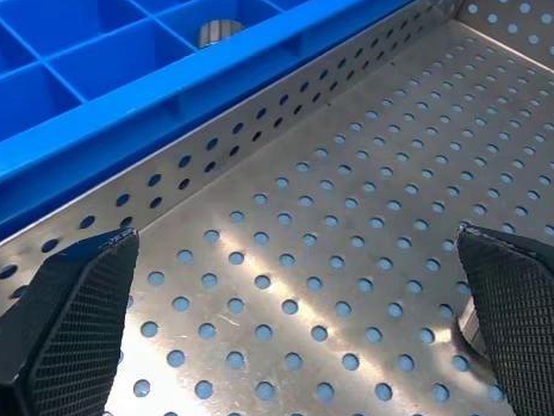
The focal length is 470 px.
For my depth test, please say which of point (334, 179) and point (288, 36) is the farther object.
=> Point (334, 179).
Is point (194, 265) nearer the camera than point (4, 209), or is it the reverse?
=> Point (4, 209).
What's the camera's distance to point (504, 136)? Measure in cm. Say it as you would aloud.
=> Thirty centimetres.
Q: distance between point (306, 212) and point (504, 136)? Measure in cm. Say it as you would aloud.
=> Fifteen centimetres.
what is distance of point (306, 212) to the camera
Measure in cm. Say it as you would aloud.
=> Twenty-four centimetres.
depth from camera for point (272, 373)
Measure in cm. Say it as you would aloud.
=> Nineteen centimetres.
